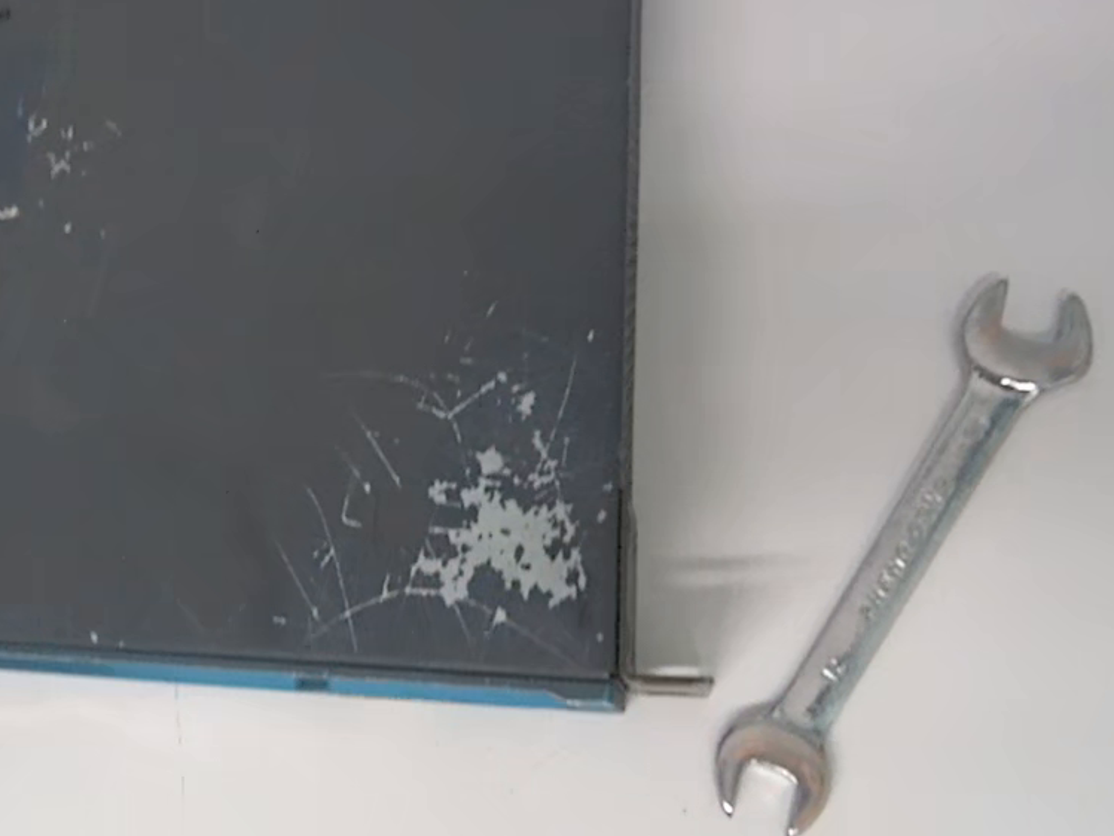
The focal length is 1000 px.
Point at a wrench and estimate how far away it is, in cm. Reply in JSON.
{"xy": [1019, 365], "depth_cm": 25.6}
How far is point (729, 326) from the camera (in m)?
0.283
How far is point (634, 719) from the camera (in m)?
0.260
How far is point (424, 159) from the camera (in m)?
0.270
